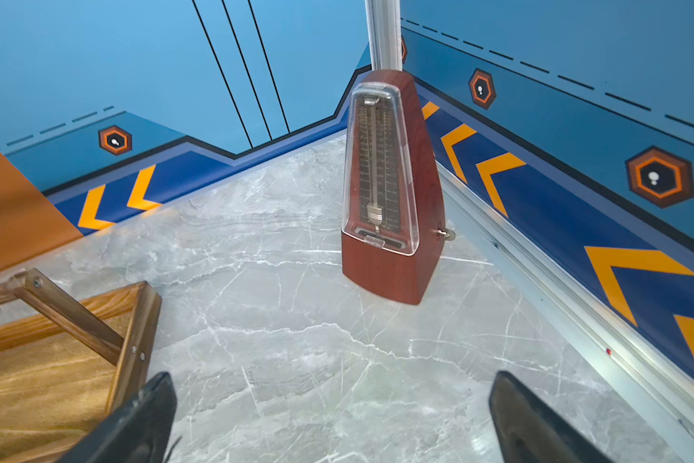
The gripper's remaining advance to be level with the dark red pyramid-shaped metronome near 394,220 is 7.3 inches.
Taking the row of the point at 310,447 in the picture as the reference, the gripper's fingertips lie above it.
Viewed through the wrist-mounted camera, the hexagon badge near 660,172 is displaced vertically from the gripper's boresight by 0.2 inches up.
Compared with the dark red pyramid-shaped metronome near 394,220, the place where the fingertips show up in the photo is lower.
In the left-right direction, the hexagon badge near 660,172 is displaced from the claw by 9.3 inches to the right.
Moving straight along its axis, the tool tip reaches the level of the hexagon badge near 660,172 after 6.1 inches.
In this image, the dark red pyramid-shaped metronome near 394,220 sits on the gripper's right.
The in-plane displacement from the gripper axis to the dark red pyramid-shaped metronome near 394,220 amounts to 2.1 inches to the right and 1.9 inches down.
